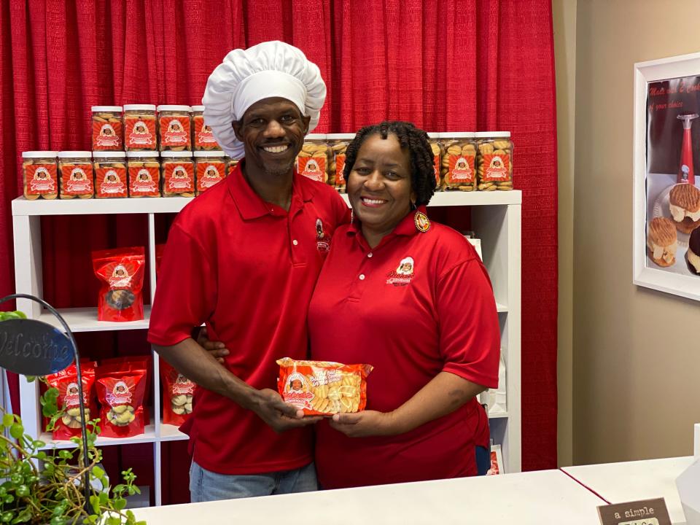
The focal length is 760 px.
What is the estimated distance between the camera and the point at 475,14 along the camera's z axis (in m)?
2.96

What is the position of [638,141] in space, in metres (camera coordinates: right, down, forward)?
(1.01, -0.42, 2.66)

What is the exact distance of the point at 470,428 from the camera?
177 cm

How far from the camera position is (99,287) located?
280 cm

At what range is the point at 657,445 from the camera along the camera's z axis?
2.69m

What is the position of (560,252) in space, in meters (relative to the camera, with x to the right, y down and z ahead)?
(0.90, -0.04, 3.25)

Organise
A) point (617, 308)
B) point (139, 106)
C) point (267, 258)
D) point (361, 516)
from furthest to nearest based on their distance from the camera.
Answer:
point (617, 308) → point (139, 106) → point (267, 258) → point (361, 516)

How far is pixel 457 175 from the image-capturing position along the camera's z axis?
262 cm

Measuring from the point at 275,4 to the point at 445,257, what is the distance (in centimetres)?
154

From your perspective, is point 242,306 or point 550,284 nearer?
point 242,306

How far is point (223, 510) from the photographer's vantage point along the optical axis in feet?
4.80

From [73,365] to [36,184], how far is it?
0.61 metres

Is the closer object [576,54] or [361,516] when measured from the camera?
[361,516]

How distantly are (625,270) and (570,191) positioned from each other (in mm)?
501

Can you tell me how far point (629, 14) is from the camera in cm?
276

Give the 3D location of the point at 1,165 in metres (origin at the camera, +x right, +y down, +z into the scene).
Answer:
(-1.21, -0.34, 2.64)

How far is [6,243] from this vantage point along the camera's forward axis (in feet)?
8.75

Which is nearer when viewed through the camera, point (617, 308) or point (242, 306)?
point (242, 306)

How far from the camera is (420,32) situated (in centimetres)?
291

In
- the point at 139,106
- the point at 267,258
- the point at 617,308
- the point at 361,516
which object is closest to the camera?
the point at 361,516

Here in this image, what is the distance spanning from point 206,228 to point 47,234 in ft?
4.26

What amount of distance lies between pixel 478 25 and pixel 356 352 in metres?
1.80

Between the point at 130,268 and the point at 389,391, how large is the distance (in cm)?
117
